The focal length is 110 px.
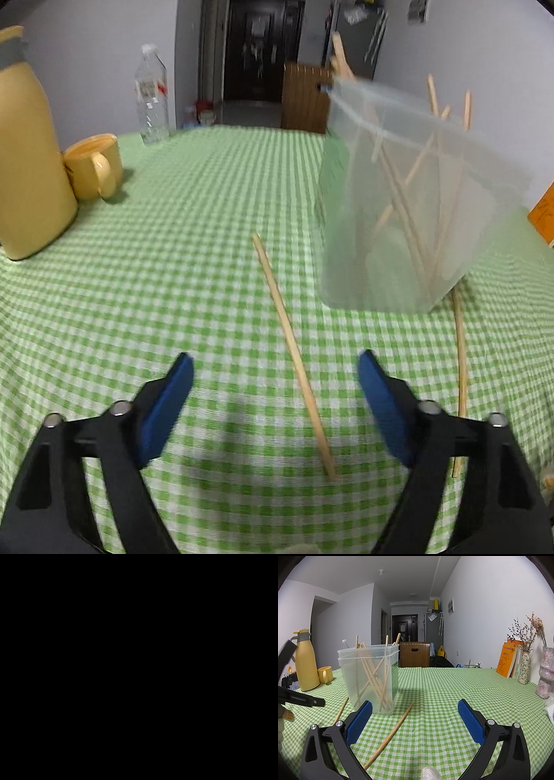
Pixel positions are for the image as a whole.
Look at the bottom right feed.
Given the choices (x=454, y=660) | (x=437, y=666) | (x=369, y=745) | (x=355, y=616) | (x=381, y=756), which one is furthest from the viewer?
(x=355, y=616)

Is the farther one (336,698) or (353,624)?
(353,624)

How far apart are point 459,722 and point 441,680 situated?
0.916 ft

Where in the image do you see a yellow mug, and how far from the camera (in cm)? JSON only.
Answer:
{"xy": [325, 675], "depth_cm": 39.6}

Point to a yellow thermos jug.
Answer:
(306, 662)

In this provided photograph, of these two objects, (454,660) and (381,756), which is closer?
(381,756)

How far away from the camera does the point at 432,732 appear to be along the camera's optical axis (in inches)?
7.92

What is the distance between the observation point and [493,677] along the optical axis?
0.51 metres

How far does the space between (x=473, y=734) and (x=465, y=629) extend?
1718 mm

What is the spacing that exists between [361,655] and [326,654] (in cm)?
377.8

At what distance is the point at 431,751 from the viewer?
15.1 cm

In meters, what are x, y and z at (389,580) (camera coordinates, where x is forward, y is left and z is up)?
(2.110, 0.728, 2.486)

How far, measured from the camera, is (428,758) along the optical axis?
0.448 ft

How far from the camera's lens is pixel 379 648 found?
20.4cm

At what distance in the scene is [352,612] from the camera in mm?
2307

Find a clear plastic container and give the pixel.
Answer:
[371, 676]

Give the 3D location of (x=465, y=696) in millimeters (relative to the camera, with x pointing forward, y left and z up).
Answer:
(333, -175, -93)

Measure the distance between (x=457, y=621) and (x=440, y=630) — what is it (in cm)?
118.5

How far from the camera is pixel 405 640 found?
4687 millimetres

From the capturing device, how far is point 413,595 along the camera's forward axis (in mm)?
3280
